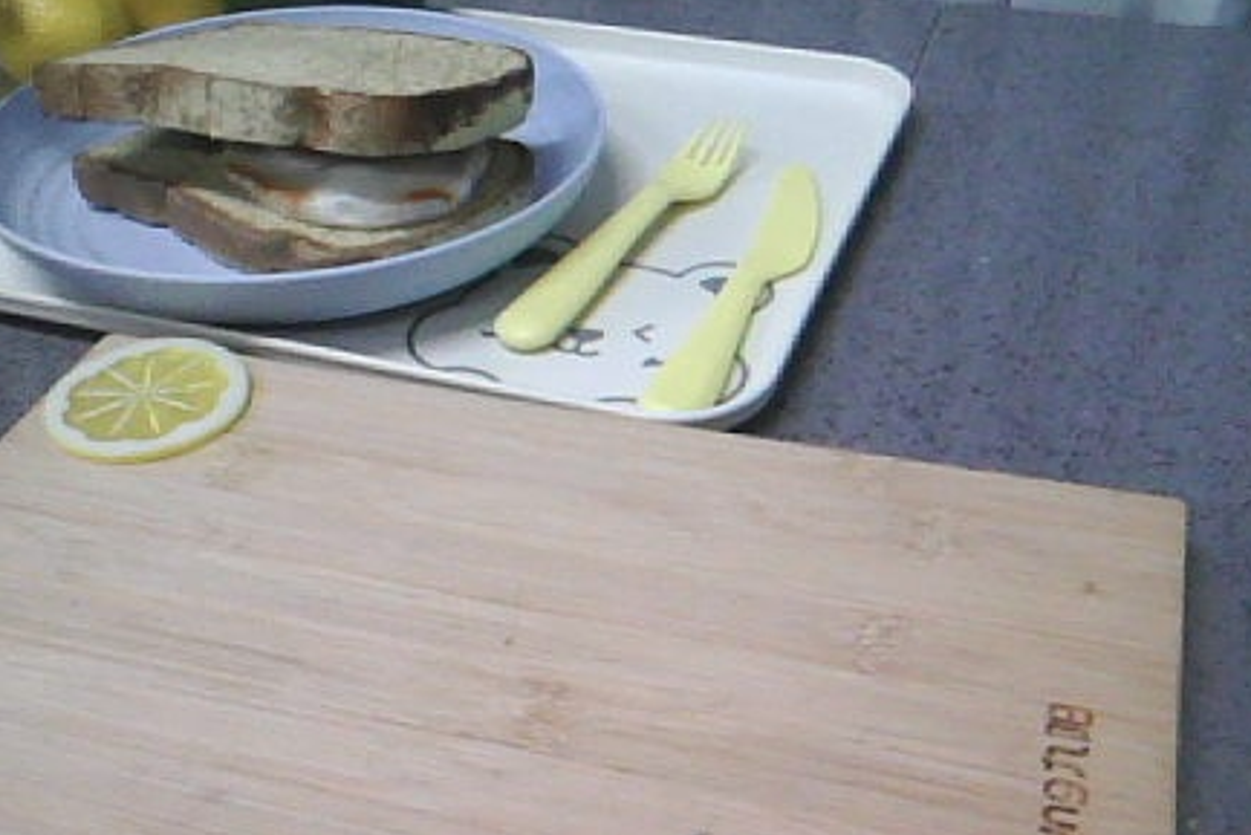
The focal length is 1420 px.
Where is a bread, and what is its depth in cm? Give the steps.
Pixel: (333, 88)
Edge pixels: (61, 58), (526, 110)
Apparent size = sqrt((526 - 61)^2 + (110 - 58)^2) = 468 px
Real size ≈ 15.4 cm
Depth = focal length * real size / apparent size = 1420 * 15.4 / 468 = 46.7 cm
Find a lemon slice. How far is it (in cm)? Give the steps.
Pixel: (140, 403)
Edge pixels: (48, 419), (249, 379)
Apparent size = sqrt((249 - 48)^2 + (419 - 379)^2) = 205 px
Real size ≈ 5.8 cm
Depth = focal length * real size / apparent size = 1420 * 5.8 / 205 = 40.2 cm
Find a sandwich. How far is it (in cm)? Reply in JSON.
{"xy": [301, 145], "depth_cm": 45.0}
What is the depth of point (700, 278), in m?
0.497
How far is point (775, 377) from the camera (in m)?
0.434
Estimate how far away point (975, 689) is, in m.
0.336
